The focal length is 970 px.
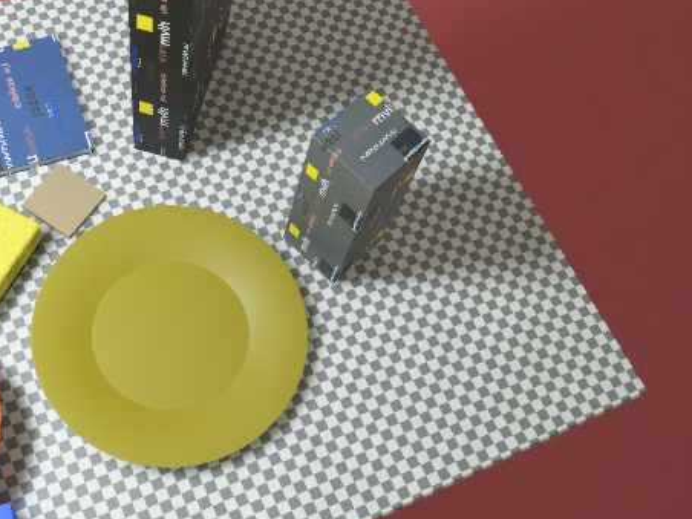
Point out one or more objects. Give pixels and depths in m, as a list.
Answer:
- tile [65, 201]: 0.920 m

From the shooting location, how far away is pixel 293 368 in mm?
886

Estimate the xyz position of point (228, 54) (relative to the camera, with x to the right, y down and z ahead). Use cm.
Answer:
(-12.6, -22.2, 102.9)

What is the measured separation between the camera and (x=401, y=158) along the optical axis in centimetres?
78.2

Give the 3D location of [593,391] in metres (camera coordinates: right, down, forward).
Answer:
(0.233, 0.125, 0.948)

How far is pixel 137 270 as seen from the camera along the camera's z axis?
908 mm

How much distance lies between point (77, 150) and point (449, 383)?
1.401 feet

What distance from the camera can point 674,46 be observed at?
2249 mm

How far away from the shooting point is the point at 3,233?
2.843 feet

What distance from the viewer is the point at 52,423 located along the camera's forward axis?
841 mm

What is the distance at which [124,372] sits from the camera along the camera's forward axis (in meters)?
0.867

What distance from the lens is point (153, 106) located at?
0.884 m
